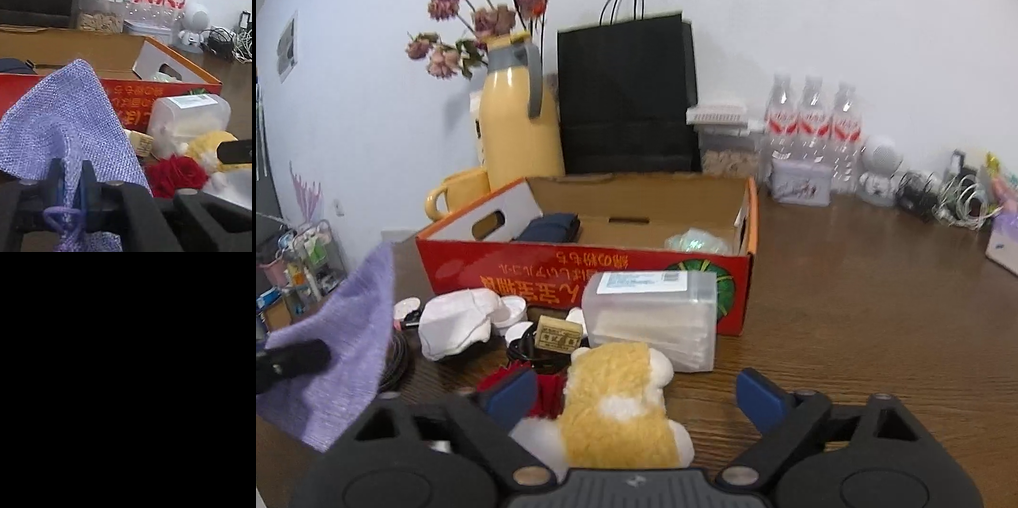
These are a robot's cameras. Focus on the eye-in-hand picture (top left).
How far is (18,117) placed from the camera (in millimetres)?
165

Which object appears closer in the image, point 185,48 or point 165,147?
point 165,147

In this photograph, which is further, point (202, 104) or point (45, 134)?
point (202, 104)

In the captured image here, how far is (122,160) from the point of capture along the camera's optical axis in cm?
16.2

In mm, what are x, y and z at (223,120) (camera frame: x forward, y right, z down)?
(364, 109, -4)

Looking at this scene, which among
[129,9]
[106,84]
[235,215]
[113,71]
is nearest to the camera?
[235,215]

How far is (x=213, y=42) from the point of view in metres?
0.901

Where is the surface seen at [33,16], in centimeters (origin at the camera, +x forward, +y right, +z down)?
(65.0, -19.2, -22.8)

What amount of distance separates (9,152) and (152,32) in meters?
0.645

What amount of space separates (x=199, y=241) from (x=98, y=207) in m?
0.034

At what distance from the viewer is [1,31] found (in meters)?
0.479

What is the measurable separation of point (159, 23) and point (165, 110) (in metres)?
0.549

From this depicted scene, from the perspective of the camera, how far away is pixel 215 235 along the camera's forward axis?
7.4cm

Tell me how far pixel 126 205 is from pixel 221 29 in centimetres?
88.0

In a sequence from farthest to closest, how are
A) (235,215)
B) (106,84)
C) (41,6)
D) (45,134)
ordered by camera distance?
1. (41,6)
2. (106,84)
3. (45,134)
4. (235,215)

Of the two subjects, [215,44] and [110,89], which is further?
[215,44]

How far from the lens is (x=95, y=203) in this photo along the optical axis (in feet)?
0.333

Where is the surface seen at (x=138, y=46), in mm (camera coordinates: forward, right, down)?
(581, 24, -140)

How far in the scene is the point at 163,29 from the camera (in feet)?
2.496

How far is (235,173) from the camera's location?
24.9 centimetres

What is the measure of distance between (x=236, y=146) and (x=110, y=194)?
160mm

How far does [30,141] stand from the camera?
15.8 cm
